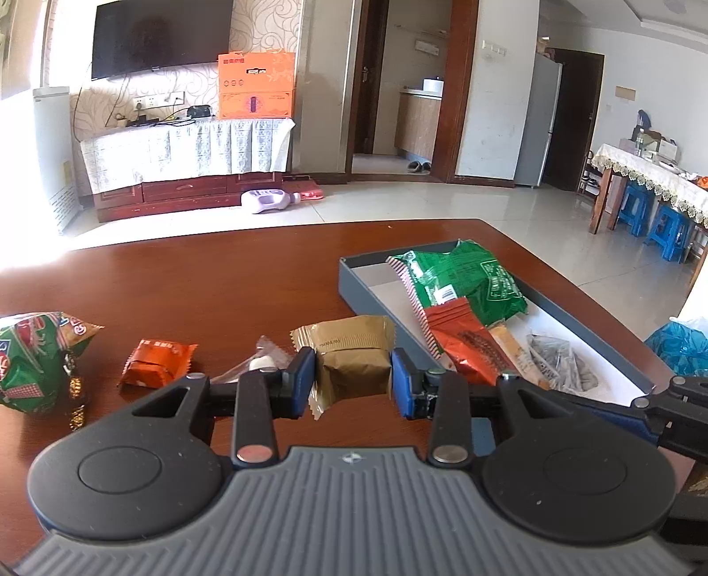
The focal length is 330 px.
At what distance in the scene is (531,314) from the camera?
317 millimetres

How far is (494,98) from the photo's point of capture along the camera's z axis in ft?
7.984

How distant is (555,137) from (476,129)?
7.128 ft

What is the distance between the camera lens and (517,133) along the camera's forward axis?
2722mm

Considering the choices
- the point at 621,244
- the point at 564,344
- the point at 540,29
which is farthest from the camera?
the point at 540,29

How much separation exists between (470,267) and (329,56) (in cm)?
211.7

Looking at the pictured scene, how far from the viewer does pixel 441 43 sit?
3.090 metres

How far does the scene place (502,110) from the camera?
99.42 inches

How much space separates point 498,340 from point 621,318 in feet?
4.871

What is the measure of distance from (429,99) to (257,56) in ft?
6.728

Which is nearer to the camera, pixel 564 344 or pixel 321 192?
pixel 564 344

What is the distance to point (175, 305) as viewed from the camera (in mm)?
304

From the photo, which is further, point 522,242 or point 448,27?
point 448,27

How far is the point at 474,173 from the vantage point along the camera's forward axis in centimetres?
277.6

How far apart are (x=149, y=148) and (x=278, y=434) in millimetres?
1754

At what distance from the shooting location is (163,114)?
1641 mm

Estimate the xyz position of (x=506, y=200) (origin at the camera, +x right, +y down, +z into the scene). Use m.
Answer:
(1.260, -0.614, 2.502)

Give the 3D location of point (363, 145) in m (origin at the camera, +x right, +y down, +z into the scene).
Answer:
(0.099, -1.448, 3.516)

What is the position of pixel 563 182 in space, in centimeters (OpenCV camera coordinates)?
(283.6, -125.6, 371.7)

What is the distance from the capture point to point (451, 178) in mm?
2718

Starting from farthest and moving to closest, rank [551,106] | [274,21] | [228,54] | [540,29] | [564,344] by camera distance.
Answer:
[540,29] > [551,106] > [274,21] > [228,54] > [564,344]

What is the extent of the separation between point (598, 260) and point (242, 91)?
7.671 ft

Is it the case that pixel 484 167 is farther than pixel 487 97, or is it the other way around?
pixel 484 167
